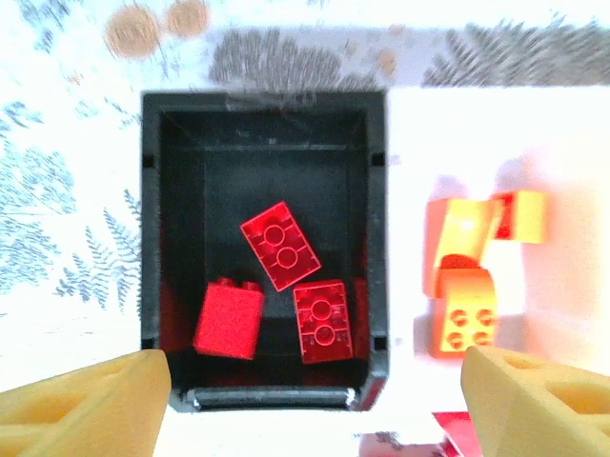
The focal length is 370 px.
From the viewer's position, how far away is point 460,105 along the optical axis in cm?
18.1

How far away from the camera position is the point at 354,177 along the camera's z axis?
0.742ft

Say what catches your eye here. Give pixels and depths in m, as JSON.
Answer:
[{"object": "white bin", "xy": [561, 313], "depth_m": 0.216}, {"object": "black bin", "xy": [172, 238], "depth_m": 0.197}]

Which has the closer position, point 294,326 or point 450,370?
point 450,370

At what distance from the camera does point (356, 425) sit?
25.6cm

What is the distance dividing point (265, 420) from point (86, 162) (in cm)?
21.9

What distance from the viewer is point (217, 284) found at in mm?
231

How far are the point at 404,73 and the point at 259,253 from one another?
0.161 meters

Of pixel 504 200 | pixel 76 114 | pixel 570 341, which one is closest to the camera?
pixel 570 341

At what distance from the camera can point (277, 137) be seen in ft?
0.759

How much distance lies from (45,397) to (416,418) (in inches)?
9.63

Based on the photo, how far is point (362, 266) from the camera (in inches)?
7.76

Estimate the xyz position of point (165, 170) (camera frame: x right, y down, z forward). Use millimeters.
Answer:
(-73, -30, 188)

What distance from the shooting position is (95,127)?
0.259 metres

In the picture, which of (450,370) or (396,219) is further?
(450,370)

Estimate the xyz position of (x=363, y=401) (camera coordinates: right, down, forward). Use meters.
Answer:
(0.031, 0.096, 0.206)

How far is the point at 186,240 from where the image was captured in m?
0.219

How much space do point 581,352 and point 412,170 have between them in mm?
144
